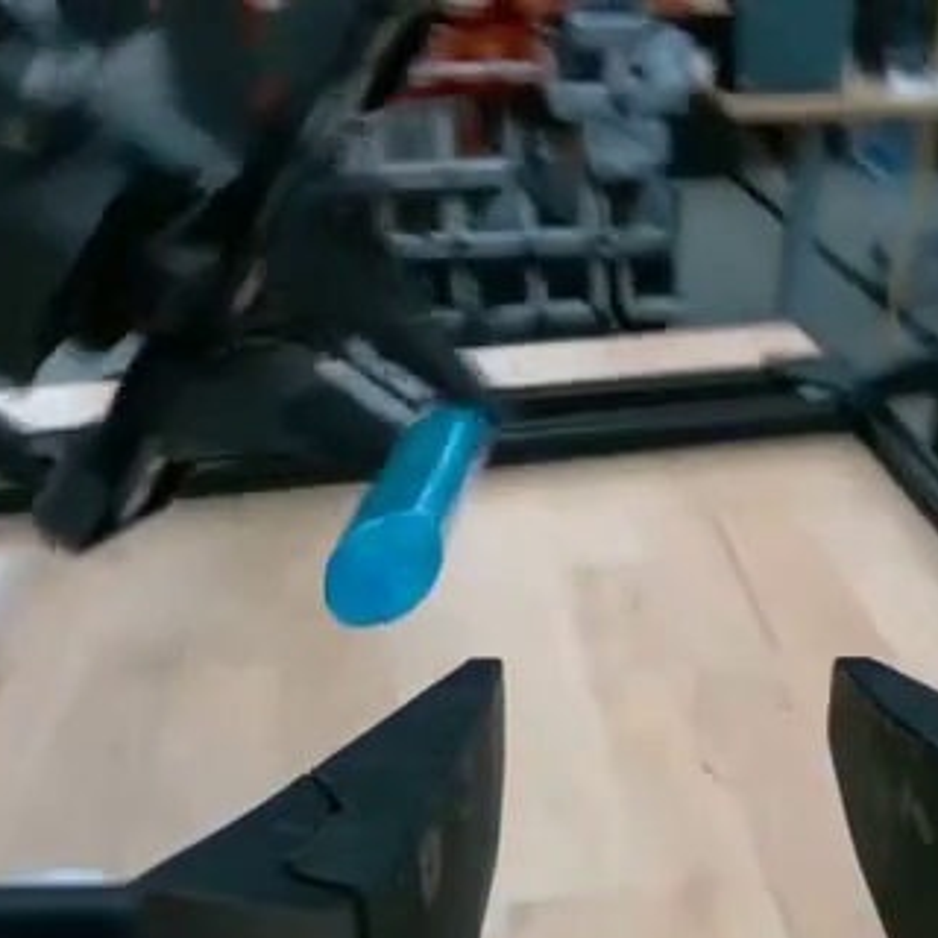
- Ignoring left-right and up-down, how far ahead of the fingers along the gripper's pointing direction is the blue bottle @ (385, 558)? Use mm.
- 109 mm from the fingertips.
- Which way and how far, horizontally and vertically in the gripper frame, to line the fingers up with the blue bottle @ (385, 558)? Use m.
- It's 0.055 m to the left and 0.027 m down in the gripper's frame.
